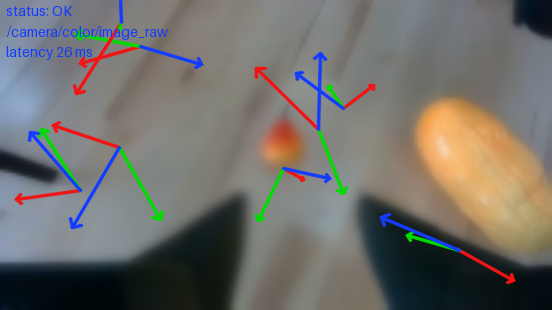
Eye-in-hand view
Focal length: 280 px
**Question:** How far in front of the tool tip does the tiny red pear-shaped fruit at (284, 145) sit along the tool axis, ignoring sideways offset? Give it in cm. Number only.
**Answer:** 9.7

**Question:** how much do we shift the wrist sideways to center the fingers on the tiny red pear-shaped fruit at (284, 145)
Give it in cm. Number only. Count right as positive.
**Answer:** -0.6

